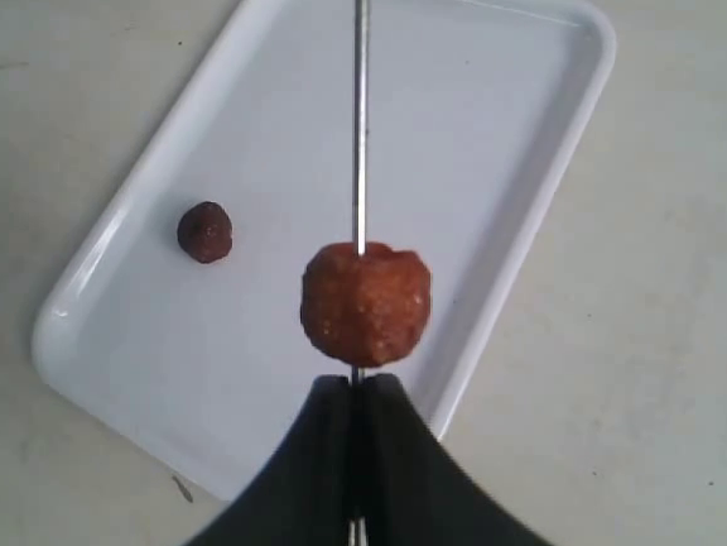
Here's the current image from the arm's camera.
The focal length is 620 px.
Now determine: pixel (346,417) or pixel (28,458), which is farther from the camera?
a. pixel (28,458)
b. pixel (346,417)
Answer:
a
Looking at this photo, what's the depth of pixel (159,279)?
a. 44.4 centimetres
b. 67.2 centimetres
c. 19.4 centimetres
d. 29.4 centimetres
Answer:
d
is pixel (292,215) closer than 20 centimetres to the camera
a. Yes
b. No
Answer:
b
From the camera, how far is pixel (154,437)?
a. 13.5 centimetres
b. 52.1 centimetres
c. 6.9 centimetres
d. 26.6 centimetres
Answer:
d
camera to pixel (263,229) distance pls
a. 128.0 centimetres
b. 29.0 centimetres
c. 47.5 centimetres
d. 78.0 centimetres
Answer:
b
